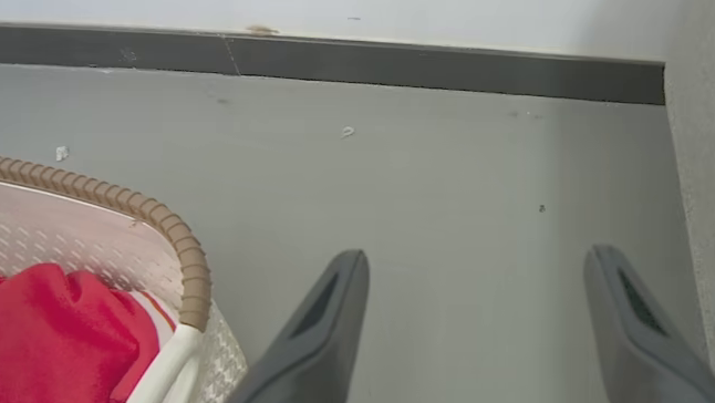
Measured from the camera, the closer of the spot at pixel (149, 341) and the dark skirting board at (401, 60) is the spot at pixel (149, 341).
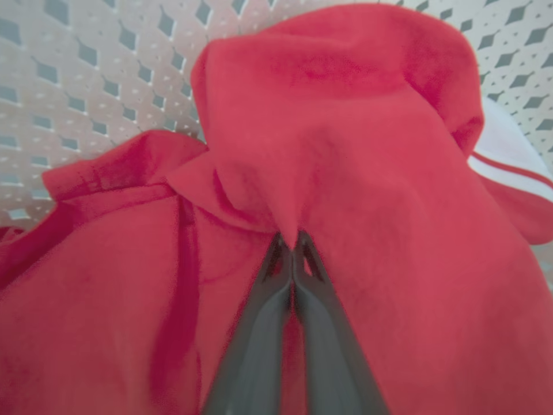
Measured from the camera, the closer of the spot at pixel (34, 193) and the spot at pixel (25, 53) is the spot at pixel (25, 53).
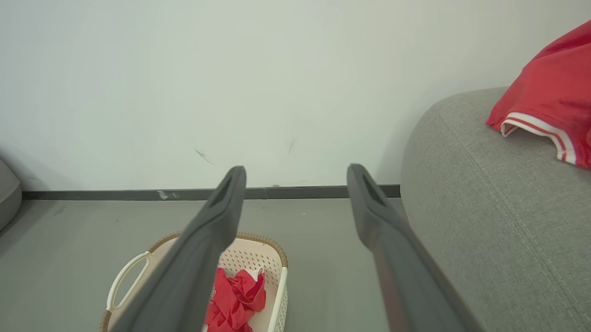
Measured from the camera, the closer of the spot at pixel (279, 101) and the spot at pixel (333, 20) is the spot at pixel (333, 20).
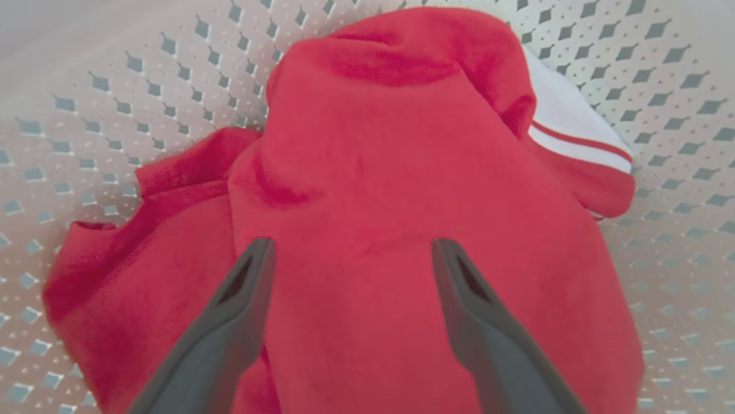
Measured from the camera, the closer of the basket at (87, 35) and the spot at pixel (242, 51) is the basket at (87, 35).
